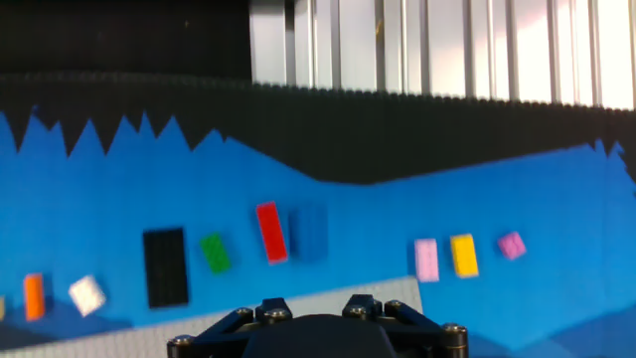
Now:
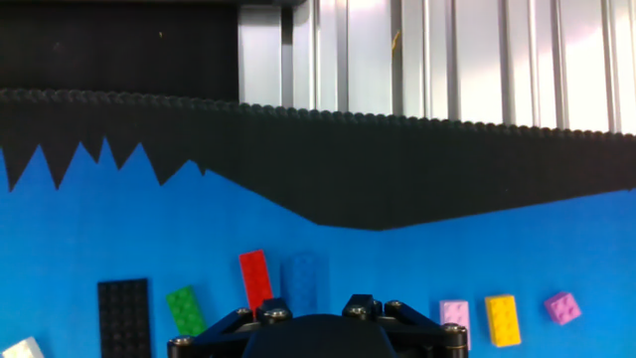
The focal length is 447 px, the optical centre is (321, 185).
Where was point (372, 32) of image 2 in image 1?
[360, 21]
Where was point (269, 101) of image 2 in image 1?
[276, 78]
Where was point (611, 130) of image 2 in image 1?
[553, 101]
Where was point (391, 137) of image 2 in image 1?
[376, 109]
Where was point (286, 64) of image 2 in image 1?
[289, 47]
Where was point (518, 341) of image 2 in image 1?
[475, 271]
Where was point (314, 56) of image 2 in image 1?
[312, 42]
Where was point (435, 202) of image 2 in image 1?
[412, 161]
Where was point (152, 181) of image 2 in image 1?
[183, 148]
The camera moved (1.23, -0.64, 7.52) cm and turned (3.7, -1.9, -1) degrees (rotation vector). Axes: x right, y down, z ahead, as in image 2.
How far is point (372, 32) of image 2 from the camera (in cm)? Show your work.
Match in image 1: (360, 21)
Lens distortion: small
Corrected for the turn = (360, 21) rotated by (-3.7, 1.9, 1) degrees = (377, 53)
Disparity in y = 53 − 32 = 21 px
Pixels from centre = 53 − 185 = -132 px
Depth = (focal length × move down − pixels from centre × move ahead) / disparity = (447 × (-0.64) − (-132) × 7.52) / 21 = (-286.08 − (-992.64)) / 21 = 706.56 / 21 = 33.6 cm
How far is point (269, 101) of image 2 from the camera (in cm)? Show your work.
Match in image 1: (276, 78)
Lens distortion: small
Corrected for the turn = (276, 78) rotated by (-3.7, 1.9, 1) degrees = (293, 108)
Disparity in x = 293 − 269 = 24 px
Pixels from centre = 293 − 321 = -28 px
Depth = (focal length × move right − pixels from centre × move ahead) / disparity = (447 × 1.23 − (-28) × 7.52) / 24 = (549.81 − (-210.56)) / 24 = 760.37 / 24 = 31.7 cm
